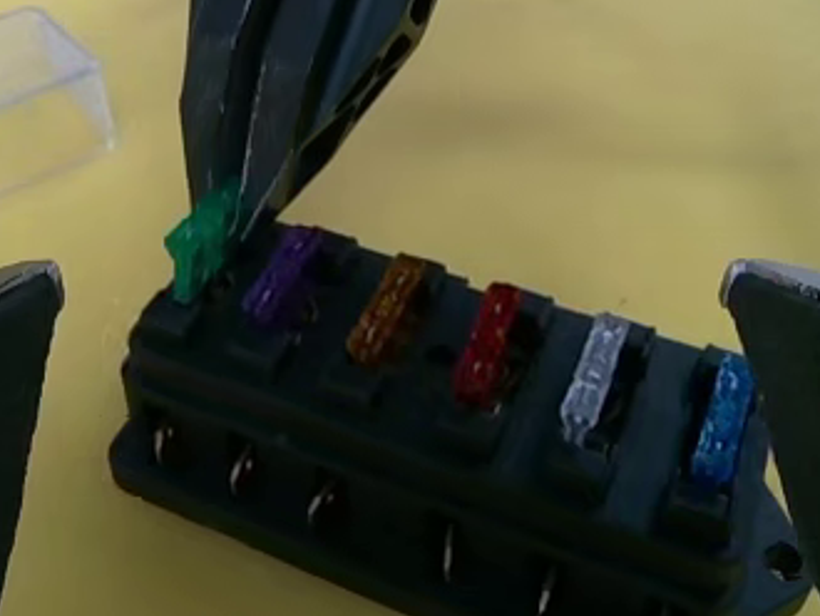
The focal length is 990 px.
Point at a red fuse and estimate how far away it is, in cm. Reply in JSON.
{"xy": [480, 373], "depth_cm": 14.1}
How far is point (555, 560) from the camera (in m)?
0.14
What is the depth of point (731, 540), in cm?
12.6
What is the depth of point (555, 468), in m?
0.13
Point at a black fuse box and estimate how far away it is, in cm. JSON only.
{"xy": [585, 560], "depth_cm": 13.2}
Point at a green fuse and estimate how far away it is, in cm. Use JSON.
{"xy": [197, 244], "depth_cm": 15.3}
